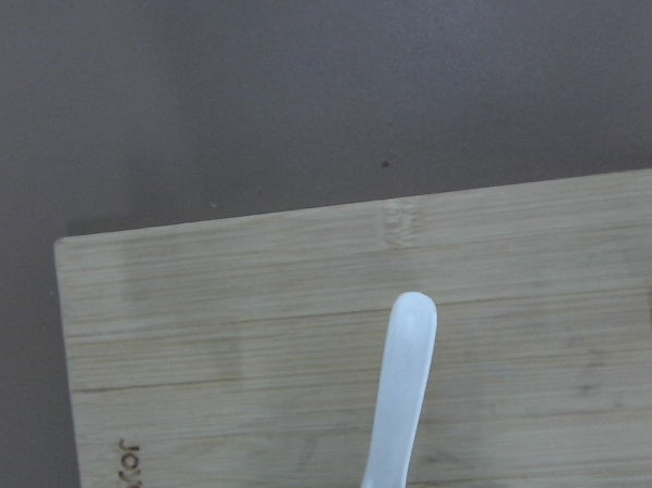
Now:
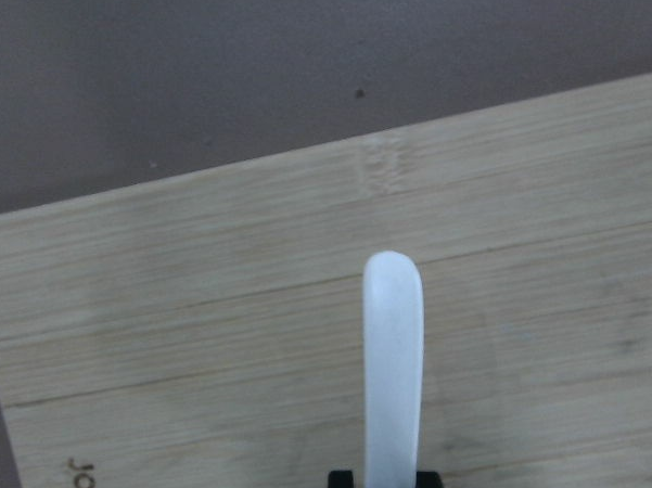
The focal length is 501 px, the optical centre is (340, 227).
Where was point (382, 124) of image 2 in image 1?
[401, 190]
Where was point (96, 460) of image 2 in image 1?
[141, 443]
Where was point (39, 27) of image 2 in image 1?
[134, 88]
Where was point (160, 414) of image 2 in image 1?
[199, 409]
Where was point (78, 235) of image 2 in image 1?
[150, 257]
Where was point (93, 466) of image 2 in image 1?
[139, 448]
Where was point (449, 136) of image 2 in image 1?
[453, 207]
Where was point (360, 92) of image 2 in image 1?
[386, 163]
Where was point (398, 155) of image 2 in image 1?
[411, 218]
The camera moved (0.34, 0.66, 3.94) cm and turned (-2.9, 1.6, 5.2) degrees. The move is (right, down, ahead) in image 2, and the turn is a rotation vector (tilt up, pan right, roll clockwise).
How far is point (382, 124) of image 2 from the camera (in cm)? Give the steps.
In image 1: (401, 190)
Lens distortion: small
Without the rotation = (401, 190) rotated by (2.9, -1.6, -5.2) degrees = (382, 160)
Parallax in y = 160 - 124 = 36 px
Pixels from centre = 160 - 227 = -67 px
Depth = (focal length * move down - pixels from centre * move ahead) / parallax = (501 * 0.66 - (-67) * 3.94) / 36 = (330.66 - (-263.98)) / 36 = 594.64 / 36 = 16.5 cm
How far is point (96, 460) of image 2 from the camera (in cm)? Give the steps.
In image 1: (141, 443)
Lens distortion: small
Without the rotation = (141, 443) rotated by (2.9, -1.6, -5.2) degrees = (148, 433)
Parallax in x = 148 - 96 = 52 px
Pixels from centre = 148 - 340 = -192 px
Depth = (focal length * move right - pixels from centre * move ahead) / parallax = (501 * 0.34 - (-192) * 3.94) / 52 = (170.34 - (-756.48)) / 52 = 926.82 / 52 = 17.8 cm
